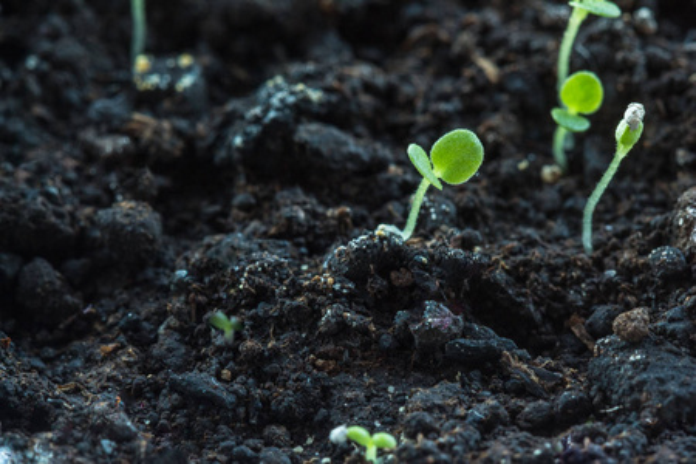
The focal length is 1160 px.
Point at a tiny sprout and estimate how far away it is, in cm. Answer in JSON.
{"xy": [622, 150], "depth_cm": 11.2}
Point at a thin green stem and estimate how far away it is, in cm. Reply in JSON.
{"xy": [596, 200], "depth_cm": 11.6}
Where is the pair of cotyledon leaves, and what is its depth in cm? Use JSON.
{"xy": [449, 158], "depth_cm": 11.0}
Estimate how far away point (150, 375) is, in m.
0.108
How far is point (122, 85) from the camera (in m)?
0.145
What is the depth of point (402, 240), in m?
0.110
